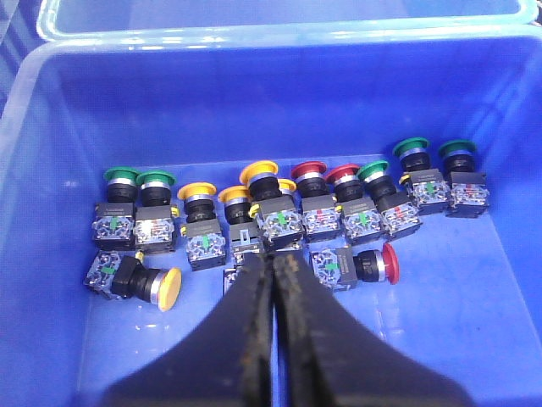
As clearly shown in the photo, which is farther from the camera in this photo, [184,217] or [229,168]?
[229,168]

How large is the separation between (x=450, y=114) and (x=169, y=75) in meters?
0.278

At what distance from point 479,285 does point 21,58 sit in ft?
1.594

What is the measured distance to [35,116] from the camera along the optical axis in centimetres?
30.0

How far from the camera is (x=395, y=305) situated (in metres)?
0.382

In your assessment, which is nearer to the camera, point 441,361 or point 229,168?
point 441,361

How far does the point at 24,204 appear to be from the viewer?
0.282 m

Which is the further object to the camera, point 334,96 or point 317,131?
point 317,131

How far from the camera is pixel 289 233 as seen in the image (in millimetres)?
359

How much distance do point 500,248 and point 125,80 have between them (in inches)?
15.10

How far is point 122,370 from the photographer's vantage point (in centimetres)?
34.8

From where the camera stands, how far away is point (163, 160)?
1.440 ft

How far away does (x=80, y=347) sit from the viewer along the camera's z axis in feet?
1.140

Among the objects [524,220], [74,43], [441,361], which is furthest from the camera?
[524,220]

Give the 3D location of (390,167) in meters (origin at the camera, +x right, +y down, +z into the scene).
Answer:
(0.132, -0.019, 0.459)

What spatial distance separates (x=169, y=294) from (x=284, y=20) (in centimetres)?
41.6

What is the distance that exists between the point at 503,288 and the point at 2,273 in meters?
0.408

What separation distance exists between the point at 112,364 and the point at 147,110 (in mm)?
219

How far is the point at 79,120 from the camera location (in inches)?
14.37

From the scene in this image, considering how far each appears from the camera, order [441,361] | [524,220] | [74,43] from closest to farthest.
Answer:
[74,43], [441,361], [524,220]

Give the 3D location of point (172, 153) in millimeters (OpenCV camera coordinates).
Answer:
(-103, -32, 431)

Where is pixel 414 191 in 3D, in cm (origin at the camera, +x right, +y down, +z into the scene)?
(14.2, 0.7, 41.6)

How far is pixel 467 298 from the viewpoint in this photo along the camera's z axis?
0.389 meters
